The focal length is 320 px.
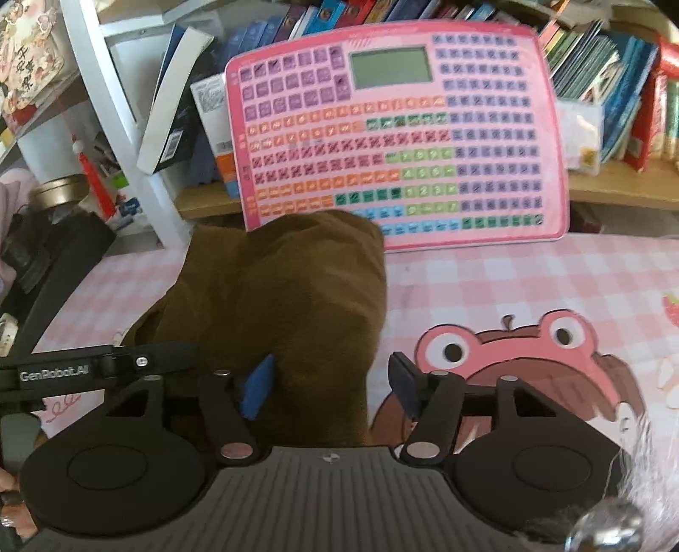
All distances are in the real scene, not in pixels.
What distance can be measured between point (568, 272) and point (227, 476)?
0.281 meters

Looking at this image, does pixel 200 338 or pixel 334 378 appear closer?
pixel 334 378

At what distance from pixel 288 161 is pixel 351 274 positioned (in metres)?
0.136

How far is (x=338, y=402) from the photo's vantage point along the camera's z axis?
13.3 centimetres

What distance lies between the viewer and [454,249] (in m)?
0.265

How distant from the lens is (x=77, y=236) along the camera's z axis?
397mm

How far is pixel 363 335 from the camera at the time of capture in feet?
0.520

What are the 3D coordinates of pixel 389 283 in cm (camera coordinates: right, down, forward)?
(4.8, 0.0, 25.3)

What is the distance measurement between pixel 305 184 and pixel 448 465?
255mm

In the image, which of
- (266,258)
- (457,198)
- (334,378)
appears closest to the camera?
(334,378)

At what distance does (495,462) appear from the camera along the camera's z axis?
4.9 centimetres

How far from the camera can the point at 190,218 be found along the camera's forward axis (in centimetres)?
37.2

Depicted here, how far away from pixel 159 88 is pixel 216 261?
0.665 feet

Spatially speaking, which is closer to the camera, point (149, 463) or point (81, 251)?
point (149, 463)

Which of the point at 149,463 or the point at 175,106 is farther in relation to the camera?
the point at 175,106

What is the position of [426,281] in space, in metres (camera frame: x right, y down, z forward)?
(0.077, -0.002, 0.246)

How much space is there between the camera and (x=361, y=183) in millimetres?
263

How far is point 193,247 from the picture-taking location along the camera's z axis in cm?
21.6

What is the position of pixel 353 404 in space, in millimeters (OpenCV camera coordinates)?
(10, 52, 131)

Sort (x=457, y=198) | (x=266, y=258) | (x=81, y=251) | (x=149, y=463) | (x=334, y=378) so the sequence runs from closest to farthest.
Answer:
(x=149, y=463), (x=334, y=378), (x=266, y=258), (x=457, y=198), (x=81, y=251)

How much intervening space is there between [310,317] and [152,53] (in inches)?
17.79

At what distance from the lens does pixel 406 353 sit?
0.204 m

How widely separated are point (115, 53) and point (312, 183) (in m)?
0.308
